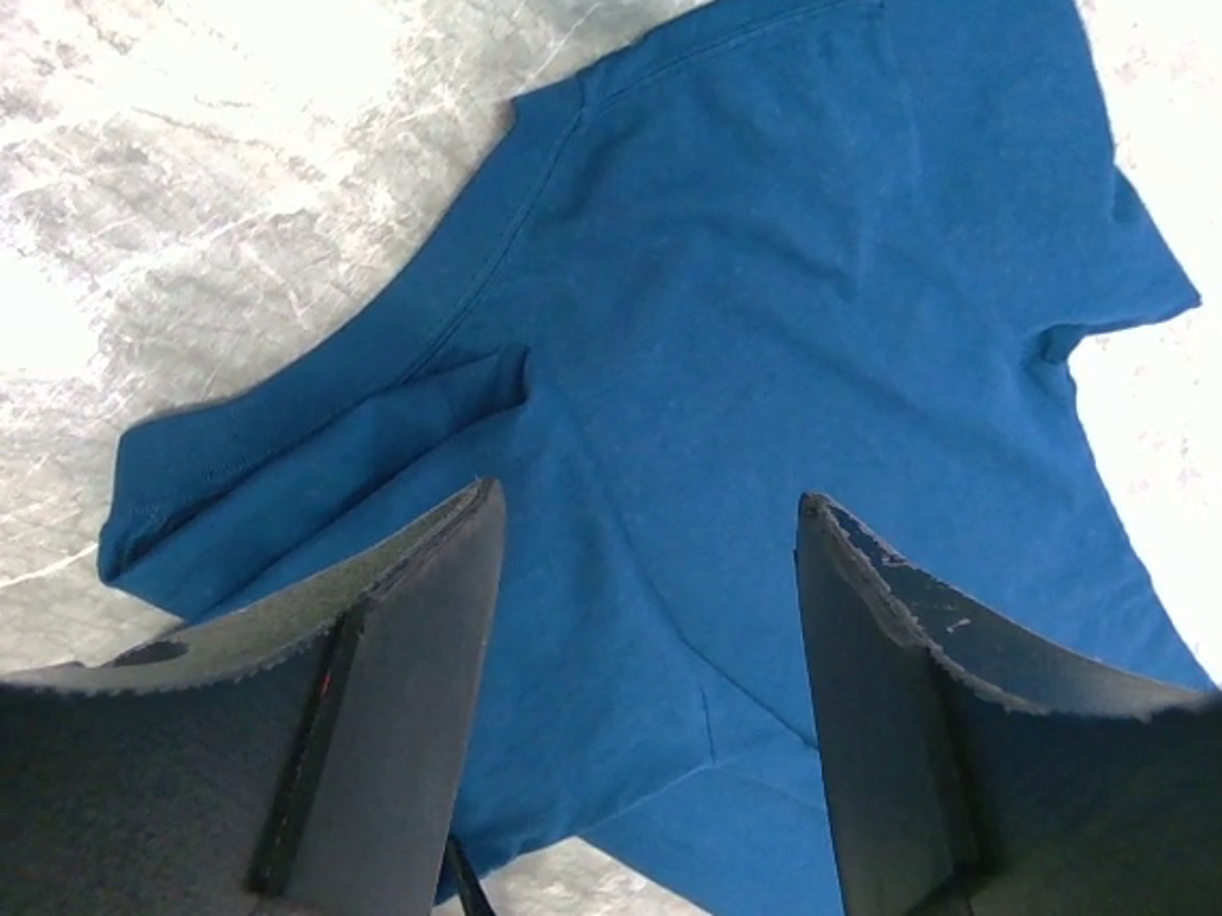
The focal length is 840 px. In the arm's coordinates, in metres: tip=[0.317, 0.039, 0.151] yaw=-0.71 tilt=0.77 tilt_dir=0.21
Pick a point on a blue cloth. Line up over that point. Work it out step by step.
Blue cloth: pixel (805, 242)
Going straight down, the gripper lands at: (445, 350)
Offset right in the image ≈ 0.134 m
Offset up in the image ≈ 0.028 m
Image right, in the arm's axes = (cos(yaw), sin(yaw)) = (cos(-0.71), sin(-0.71)) = (0.758, -0.652)
Image up, in the arm's axes = (-sin(yaw), cos(yaw)) = (0.652, 0.758)
Move = offset right × image right + offset up × image up = 0.134 × (0.758, -0.652) + 0.028 × (0.652, 0.758) = (0.120, -0.066) m
Goal = tip + move = (0.317, 0.039) + (0.120, -0.066) = (0.437, -0.027) m
Distance to move = √(0.120² + (-0.066)²) = 0.137 m
Lined up before moving (within 0.02 m)? 0.137 ≥ 0.02, so no
